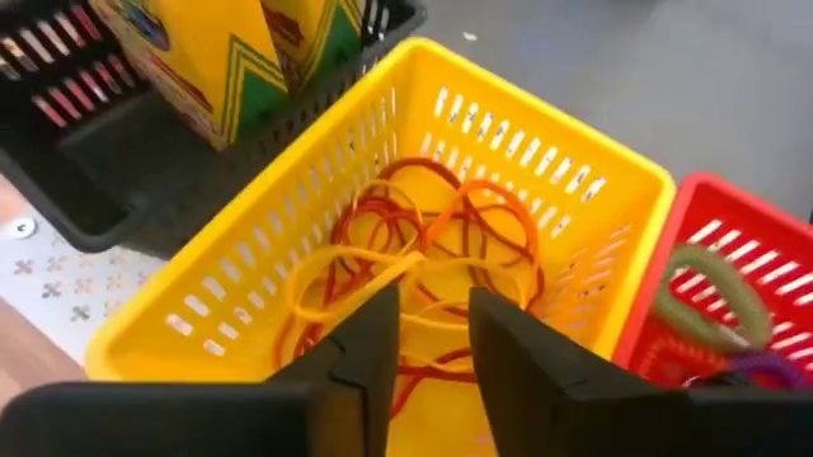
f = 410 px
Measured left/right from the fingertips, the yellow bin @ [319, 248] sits 5 cm left.
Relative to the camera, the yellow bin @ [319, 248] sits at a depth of 17 cm.
